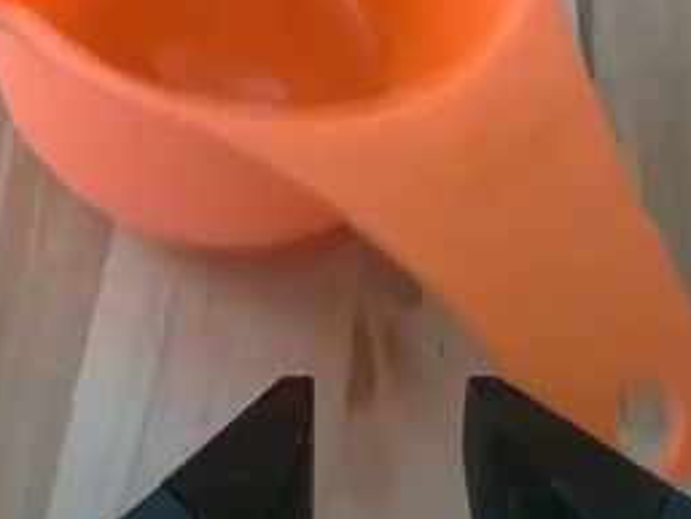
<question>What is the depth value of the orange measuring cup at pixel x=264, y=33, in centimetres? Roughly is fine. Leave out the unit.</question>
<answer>17</answer>
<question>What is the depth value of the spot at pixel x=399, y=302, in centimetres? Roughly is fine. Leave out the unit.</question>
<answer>16</answer>
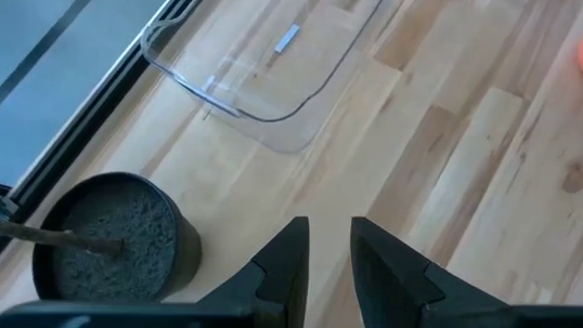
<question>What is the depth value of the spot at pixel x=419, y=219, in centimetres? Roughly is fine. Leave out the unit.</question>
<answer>34</answer>
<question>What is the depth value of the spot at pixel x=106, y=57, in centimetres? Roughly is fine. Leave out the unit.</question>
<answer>158</answer>
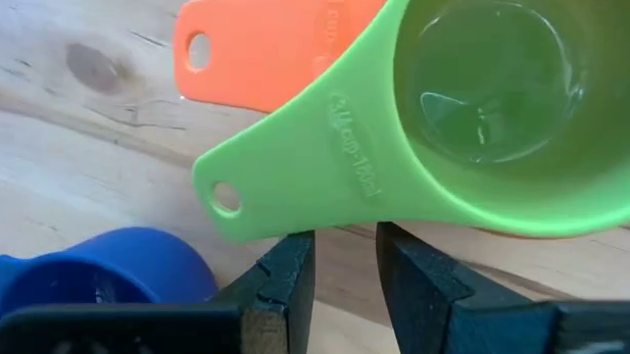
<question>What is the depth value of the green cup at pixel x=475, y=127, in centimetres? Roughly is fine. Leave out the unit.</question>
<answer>13</answer>
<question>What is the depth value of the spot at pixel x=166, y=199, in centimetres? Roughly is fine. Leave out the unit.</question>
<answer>15</answer>
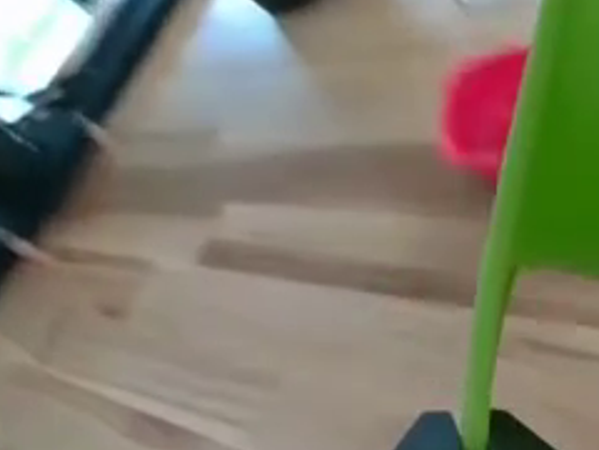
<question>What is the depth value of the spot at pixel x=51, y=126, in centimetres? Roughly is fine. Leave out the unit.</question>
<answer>68</answer>
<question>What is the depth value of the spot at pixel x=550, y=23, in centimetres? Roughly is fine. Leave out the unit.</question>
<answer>10</answer>
